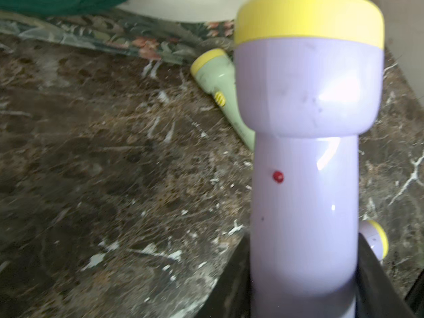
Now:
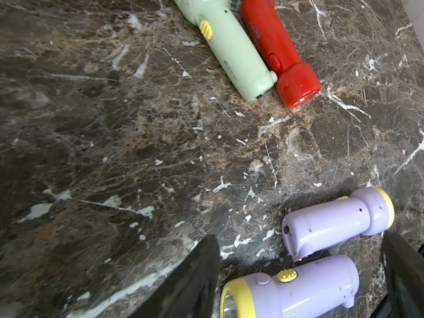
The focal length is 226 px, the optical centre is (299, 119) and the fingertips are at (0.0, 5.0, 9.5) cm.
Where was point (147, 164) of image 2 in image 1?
[175, 214]
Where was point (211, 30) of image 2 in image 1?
[224, 99]
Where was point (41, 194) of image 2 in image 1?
[97, 246]
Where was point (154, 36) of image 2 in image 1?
[178, 106]
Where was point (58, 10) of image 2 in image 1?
[108, 96]
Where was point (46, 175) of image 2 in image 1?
[100, 230]
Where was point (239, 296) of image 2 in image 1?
out of view
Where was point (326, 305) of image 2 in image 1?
out of view
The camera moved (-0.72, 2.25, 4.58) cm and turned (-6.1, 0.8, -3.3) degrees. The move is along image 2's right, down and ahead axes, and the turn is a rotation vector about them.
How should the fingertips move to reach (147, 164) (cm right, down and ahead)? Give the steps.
Same point in image 1: (175, 214)
Lens distortion: small
Without the rotation = (175, 214) rotated by (6.1, -0.8, 3.3) degrees = (171, 180)
Parallax in x = 171 − 147 = 24 px
Pixels from centre = 171 − 299 = -128 px
Depth = (focal length × move right − pixels from centre × move ahead) / parallax = (226 × (-0.72) − (-128) × 4.58) / 24 = (-162.72 − (-586.24)) / 24 = 423.52 / 24 = 17.6 cm
Right of the camera ≈ -11.9 cm
Down from the camera ≈ 3.3 cm
Offset = (right, down, depth) − fingertips = (-11.9, 3.3, 17.6) − (0.0, 5.0, 9.5) = (-11.9, -1.7, 8.1) cm
Would closing now pinch that exact spot? no
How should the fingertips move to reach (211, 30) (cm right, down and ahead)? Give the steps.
Same point in image 1: (224, 99)
Lens distortion: small, but non-square pixels can throw off triangulation
Estimated depth ≈ 20.6 cm
Right of the camera ≈ -8.0 cm
Down from the camera ≈ -7.6 cm
Offset = (right, down, depth) − fingertips = (-8.0, -7.6, 20.6) − (0.0, 5.0, 9.5) = (-8.0, -12.6, 11.1) cm
Would closing now pinch that exact spot? no
